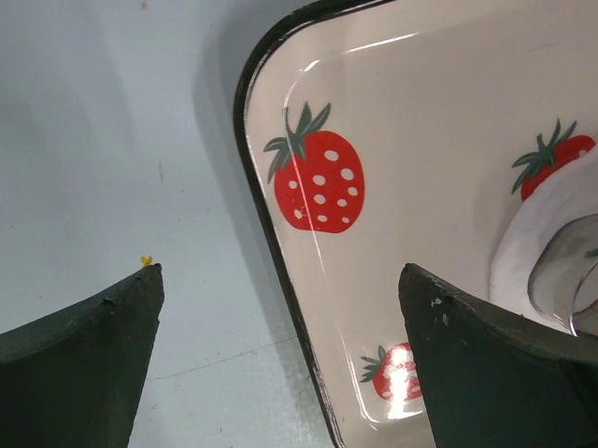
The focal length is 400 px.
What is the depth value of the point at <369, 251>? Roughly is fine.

It's about 21 cm away.

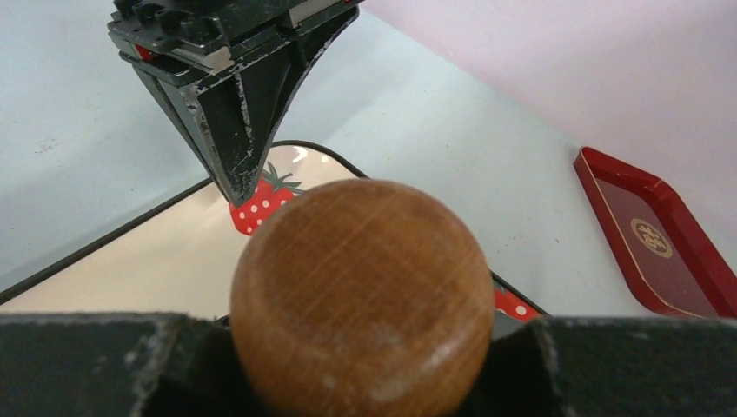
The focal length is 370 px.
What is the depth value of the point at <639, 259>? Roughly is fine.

It's about 40 cm away.

